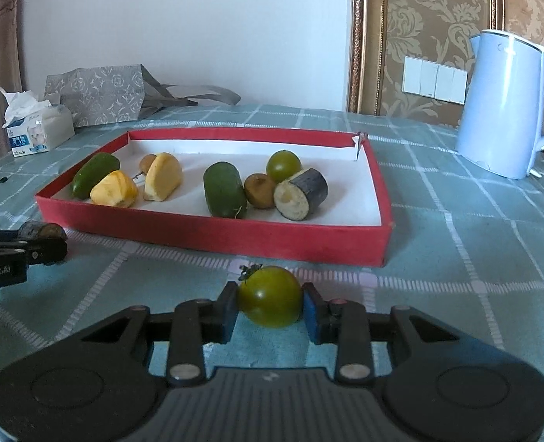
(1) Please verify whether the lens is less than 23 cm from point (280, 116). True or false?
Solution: False.
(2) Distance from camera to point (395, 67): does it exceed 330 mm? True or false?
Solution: True.
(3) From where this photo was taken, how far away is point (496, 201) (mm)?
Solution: Approx. 283 mm.
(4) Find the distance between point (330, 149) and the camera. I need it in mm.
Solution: Approx. 339 mm.
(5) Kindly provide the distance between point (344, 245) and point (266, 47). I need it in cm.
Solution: Approx. 69.3 cm.
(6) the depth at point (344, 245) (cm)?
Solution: Approx. 18.4 cm.
